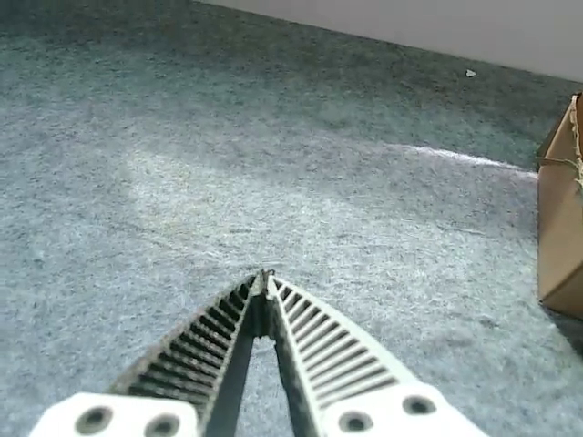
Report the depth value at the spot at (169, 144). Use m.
about 0.291m

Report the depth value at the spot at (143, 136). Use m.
about 0.294m

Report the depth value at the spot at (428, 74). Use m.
about 0.384m

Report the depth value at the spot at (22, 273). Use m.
about 0.217m

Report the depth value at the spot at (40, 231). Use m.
about 0.234m

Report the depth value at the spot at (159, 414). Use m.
about 0.072m

